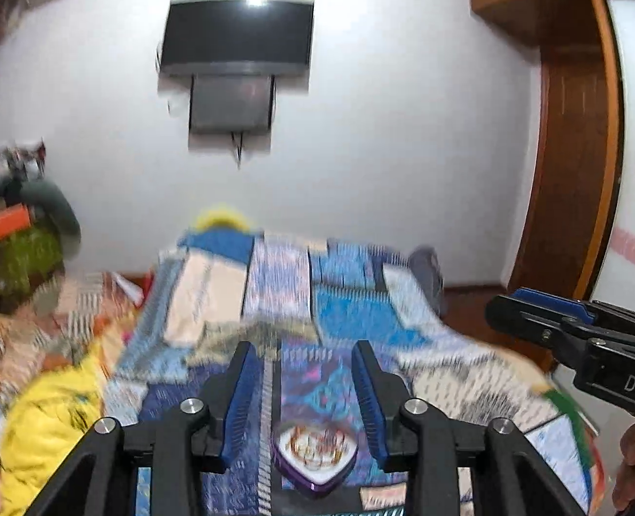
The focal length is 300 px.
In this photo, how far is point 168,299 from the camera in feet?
1.94

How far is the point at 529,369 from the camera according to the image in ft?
1.42

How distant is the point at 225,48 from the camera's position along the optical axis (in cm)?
110.1

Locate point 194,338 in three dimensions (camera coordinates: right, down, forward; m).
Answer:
(-0.242, 0.156, 0.541)

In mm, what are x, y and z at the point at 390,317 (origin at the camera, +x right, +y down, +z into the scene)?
(184, 148, 727)

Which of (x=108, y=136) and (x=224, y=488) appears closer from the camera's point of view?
(x=224, y=488)

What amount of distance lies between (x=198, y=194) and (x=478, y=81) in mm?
1816

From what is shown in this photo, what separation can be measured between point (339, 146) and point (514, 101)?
139.1 cm

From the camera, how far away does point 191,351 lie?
1.535 feet

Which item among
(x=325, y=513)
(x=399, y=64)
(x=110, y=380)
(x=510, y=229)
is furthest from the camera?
(x=510, y=229)

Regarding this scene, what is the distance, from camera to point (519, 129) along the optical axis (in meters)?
1.65

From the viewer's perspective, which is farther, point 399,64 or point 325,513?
point 399,64

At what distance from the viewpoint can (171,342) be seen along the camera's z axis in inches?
19.95

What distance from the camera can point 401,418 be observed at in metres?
0.07

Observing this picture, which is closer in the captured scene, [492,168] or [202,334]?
[202,334]

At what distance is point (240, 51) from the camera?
1.13 m

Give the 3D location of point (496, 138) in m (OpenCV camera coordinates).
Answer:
(1.198, -0.813, 1.638)

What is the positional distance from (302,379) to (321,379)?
0.03 metres

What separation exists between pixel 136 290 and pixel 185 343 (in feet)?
1.59

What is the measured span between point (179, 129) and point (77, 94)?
676mm

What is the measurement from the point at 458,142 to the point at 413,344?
148.8 cm

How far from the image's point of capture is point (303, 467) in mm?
249

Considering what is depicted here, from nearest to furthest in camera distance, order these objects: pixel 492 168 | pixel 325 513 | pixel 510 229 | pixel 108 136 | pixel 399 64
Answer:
pixel 325 513 → pixel 108 136 → pixel 399 64 → pixel 492 168 → pixel 510 229
